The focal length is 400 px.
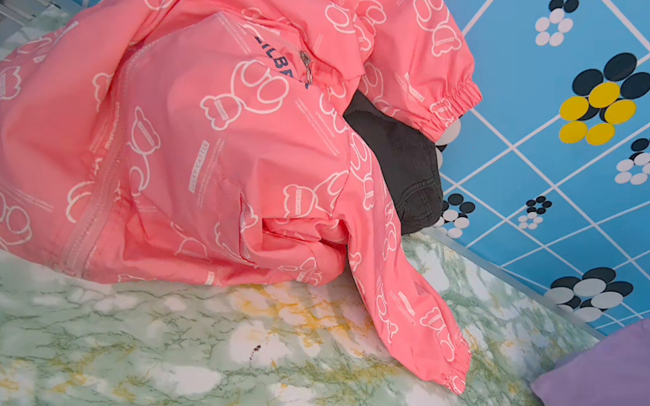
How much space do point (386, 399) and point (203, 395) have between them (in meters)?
0.205

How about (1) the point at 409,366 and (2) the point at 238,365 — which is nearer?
(2) the point at 238,365

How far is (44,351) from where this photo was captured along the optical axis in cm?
31.6

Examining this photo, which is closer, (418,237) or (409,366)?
(409,366)

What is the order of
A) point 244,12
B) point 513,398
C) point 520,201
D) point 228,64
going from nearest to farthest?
point 228,64 → point 244,12 → point 513,398 → point 520,201

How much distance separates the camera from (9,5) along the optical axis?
0.469 m

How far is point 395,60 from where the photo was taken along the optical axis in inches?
16.84

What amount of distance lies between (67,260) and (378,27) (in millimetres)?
346

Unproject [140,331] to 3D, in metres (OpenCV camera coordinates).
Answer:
(-0.156, 0.104, 0.354)

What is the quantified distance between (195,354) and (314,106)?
0.756ft

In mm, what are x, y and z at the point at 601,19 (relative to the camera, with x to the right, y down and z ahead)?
(293, -181, 407)

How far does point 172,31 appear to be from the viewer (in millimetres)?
363

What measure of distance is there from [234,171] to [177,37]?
0.114 m

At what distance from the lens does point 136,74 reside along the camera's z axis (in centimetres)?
33.4

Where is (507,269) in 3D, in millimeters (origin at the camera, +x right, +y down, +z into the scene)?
(346, 118, 706)

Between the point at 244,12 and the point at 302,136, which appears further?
the point at 244,12

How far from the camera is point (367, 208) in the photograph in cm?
36.3

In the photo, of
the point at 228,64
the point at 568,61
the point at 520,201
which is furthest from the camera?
the point at 520,201

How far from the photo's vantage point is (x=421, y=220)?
53.0cm

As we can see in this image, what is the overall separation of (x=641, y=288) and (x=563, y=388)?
0.985 ft

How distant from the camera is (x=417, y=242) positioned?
0.597 meters

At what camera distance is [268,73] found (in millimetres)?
317

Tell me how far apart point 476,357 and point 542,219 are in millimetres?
238
